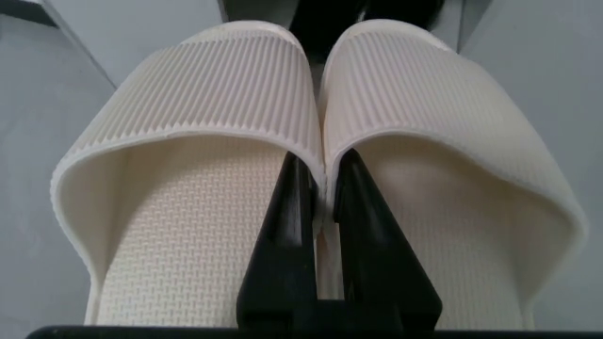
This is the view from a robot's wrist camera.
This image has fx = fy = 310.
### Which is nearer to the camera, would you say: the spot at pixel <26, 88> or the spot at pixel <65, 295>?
That would be the spot at pixel <65, 295>.

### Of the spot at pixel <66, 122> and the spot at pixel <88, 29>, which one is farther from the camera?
the spot at pixel <66, 122>

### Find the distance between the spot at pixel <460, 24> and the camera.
43.9 centimetres from the camera.

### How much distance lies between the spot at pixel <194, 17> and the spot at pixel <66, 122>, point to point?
About 71.5 centimetres.

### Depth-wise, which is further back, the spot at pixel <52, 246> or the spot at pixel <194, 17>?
The more distant is the spot at pixel <52, 246>.

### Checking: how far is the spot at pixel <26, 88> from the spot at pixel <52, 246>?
51.6 centimetres or so.

